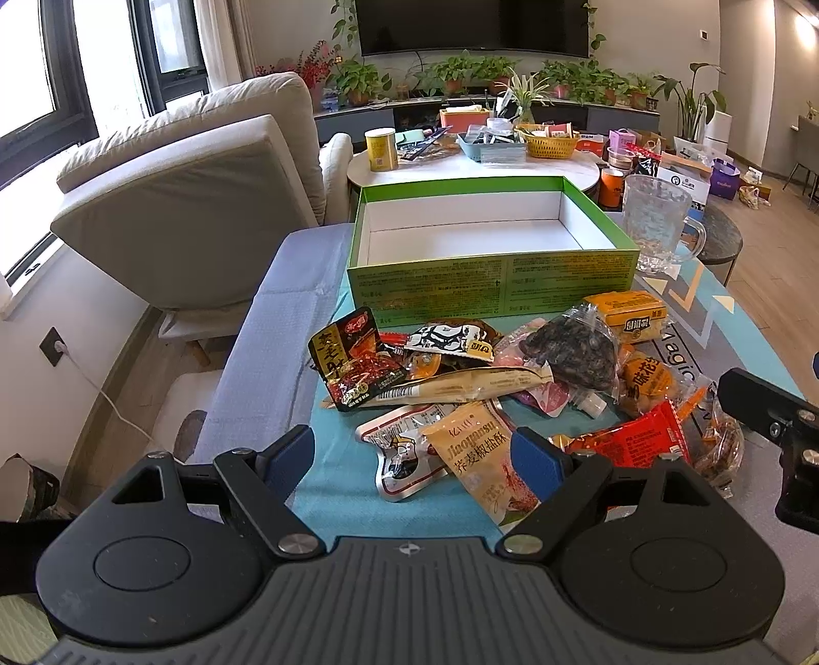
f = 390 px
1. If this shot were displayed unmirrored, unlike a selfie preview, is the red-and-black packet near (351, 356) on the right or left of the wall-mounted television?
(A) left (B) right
(A)
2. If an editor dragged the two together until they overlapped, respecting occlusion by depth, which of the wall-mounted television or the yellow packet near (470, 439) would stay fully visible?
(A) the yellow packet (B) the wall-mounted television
(A)
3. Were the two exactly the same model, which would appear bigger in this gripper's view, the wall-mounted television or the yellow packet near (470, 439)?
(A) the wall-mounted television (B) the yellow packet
(B)
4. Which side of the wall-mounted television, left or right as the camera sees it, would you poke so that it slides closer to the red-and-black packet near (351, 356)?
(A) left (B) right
(B)
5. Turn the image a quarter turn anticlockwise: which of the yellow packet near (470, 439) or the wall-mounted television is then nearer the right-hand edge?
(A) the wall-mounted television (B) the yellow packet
(B)
